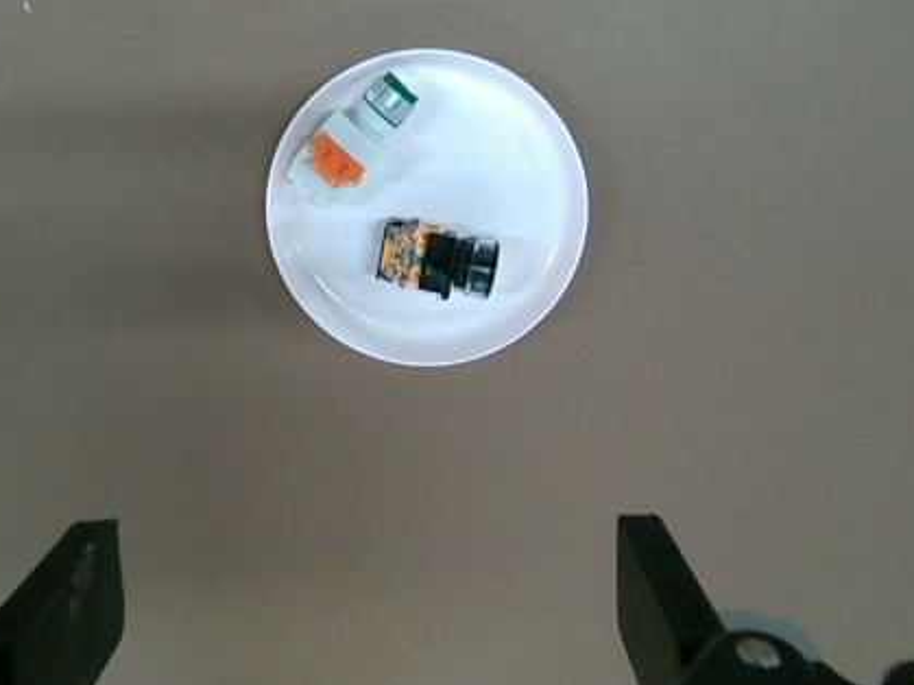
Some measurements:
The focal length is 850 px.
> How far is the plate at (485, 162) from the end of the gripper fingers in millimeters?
342 millimetres
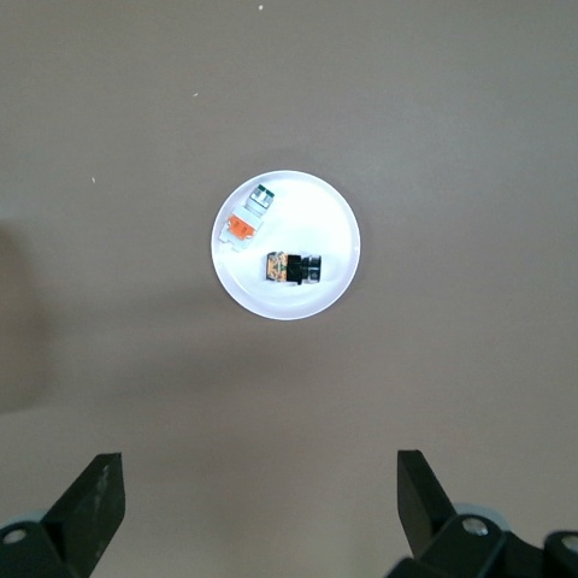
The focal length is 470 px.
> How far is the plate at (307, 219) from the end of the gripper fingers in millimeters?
447 millimetres
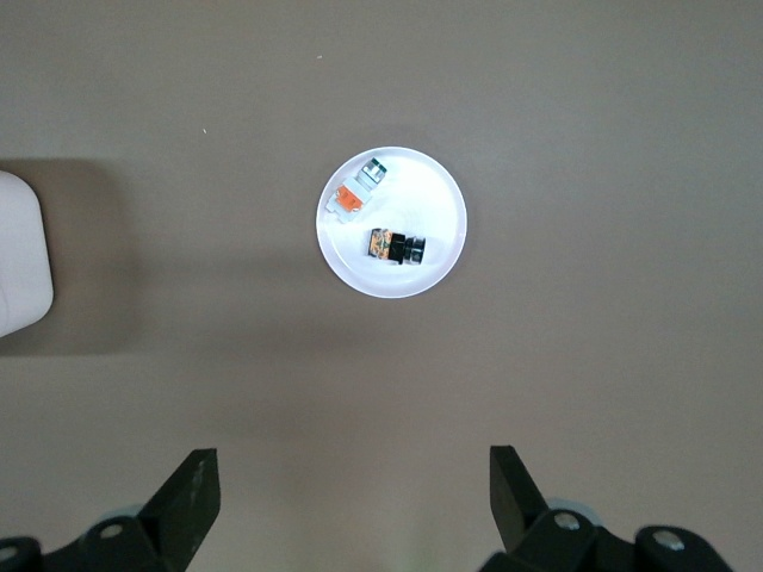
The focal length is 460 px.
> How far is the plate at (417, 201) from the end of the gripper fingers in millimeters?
443 millimetres
